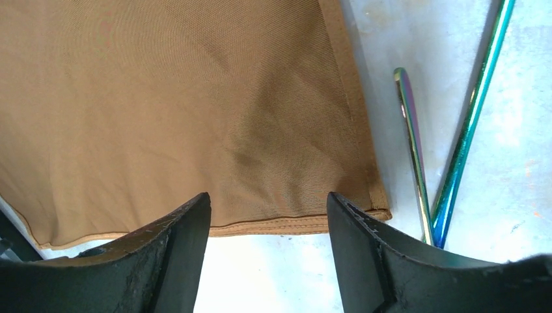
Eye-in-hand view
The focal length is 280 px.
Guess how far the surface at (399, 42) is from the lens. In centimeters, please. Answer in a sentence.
Relative to the camera, the surface at (399, 42) sits at a depth of 11.2 centimeters.
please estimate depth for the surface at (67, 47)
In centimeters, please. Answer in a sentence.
The surface at (67, 47) appears at a camera distance of 19.1 centimeters.
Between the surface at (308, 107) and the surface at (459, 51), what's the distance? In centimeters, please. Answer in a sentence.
The straight-line distance between the surface at (308, 107) and the surface at (459, 51) is 6.6 centimeters.
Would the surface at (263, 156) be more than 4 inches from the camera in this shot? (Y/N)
Y
